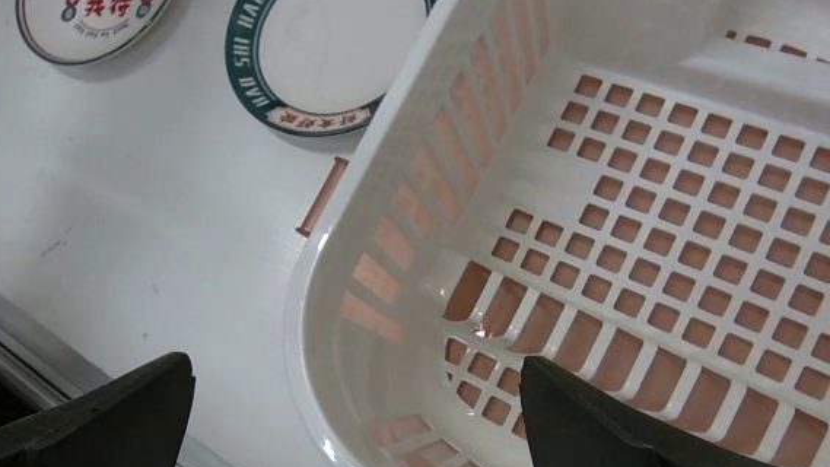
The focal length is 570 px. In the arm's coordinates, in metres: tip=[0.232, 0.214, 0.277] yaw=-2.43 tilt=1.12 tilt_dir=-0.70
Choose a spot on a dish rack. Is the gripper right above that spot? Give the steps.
Dish rack: at (585, 184)
Where the gripper would land: (484, 404)
Gap right in the image: about 0.074 m
Gap up in the image: about 0.146 m
Image right, in the arm's axes = (cos(yaw), sin(yaw)) = (cos(-2.43), sin(-2.43)) = (-0.757, -0.653)
Image up, in the arm's axes = (-sin(yaw), cos(yaw)) = (0.653, -0.757)
Move = gap right * image right + gap up * image up = 0.074 * (-0.757, -0.653) + 0.146 * (0.653, -0.757) = (0.039, -0.159) m
Target = tip + move = (0.232, 0.214) + (0.039, -0.159) = (0.271, 0.055) m
Length of the move = sqrt(0.039^2 + (-0.159)^2) = 0.164 m
Lined up (within 0.02 m)? 0.164 >= 0.02, so no
